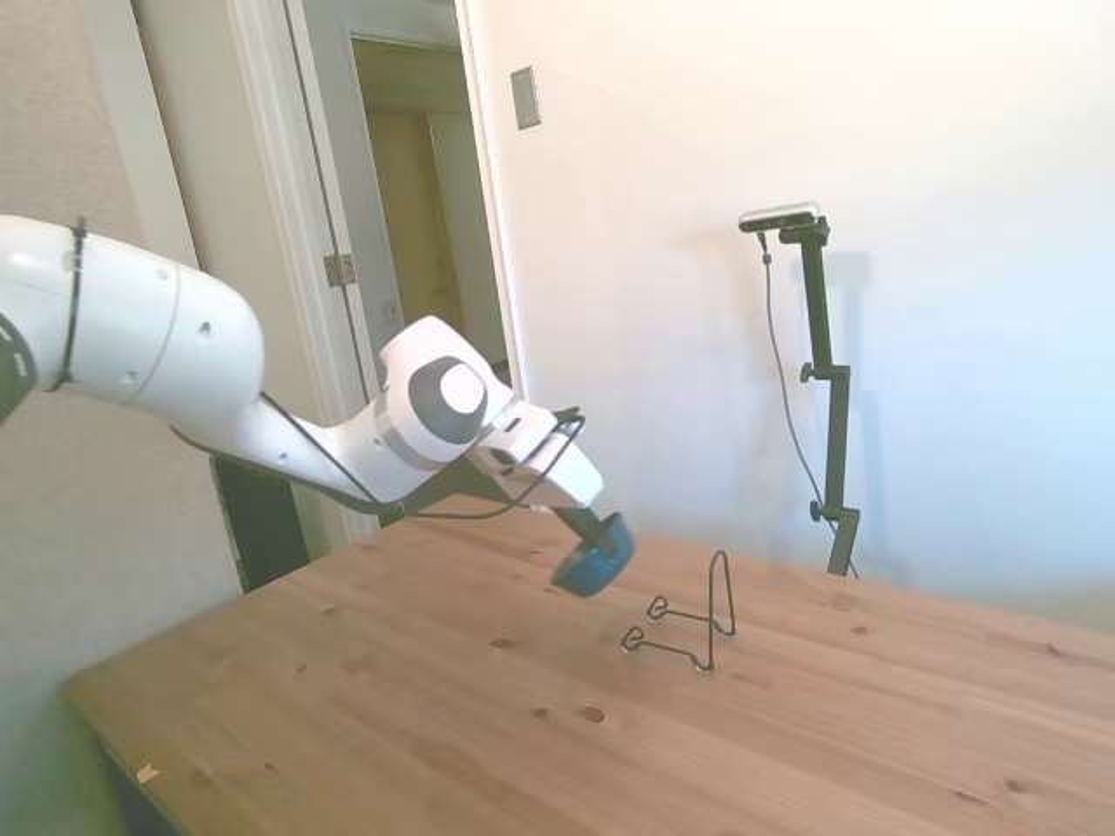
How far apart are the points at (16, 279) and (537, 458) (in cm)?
43.3
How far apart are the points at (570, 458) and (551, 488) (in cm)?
4.8
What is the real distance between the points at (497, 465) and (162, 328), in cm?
35.9
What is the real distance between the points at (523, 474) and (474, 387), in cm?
13.9
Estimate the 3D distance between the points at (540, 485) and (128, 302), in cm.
42.5
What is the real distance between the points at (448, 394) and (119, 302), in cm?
27.7
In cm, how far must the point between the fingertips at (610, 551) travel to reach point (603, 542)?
2.2
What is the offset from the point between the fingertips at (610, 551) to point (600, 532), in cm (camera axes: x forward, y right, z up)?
-1.8, -1.4, 2.6
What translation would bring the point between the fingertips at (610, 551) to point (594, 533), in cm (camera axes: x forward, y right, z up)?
-2.2, -2.0, 2.4
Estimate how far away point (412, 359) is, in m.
0.67
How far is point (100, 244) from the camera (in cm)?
43.9
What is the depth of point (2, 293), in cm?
39.3
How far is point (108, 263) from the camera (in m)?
0.43
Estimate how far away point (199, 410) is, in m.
0.49
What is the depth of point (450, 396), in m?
0.64
